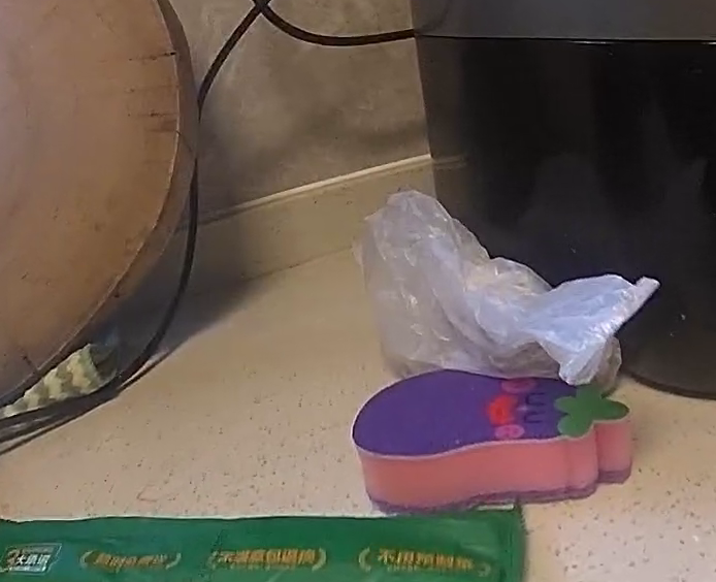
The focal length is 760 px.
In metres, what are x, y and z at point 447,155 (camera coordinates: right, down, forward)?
(0.054, -0.085, 0.474)

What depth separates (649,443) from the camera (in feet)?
1.00

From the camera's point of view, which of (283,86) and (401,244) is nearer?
(401,244)

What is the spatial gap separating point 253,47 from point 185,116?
15.2cm

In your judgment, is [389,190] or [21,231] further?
[389,190]

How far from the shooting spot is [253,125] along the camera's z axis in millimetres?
600

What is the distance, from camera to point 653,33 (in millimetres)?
284

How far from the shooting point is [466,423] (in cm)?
29.2

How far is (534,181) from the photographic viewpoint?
373 mm

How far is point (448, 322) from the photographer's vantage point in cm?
34.1

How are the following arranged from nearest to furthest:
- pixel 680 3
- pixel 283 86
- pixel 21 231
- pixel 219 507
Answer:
pixel 680 3, pixel 219 507, pixel 21 231, pixel 283 86

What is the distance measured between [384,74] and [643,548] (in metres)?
0.46

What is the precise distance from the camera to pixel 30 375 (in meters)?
0.45

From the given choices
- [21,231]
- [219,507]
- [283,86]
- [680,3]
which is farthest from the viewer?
[283,86]

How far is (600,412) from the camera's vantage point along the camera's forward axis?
0.925ft

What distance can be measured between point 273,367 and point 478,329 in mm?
171

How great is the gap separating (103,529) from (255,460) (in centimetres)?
9.0

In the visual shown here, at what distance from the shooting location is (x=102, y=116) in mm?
447

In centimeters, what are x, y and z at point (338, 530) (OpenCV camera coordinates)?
(-0.7, 8.7, 27.2)

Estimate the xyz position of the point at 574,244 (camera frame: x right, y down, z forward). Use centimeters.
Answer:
(10.2, -2.4, 35.8)

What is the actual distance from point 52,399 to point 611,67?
36.2 centimetres

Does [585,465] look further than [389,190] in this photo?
No

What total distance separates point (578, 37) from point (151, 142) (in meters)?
0.26
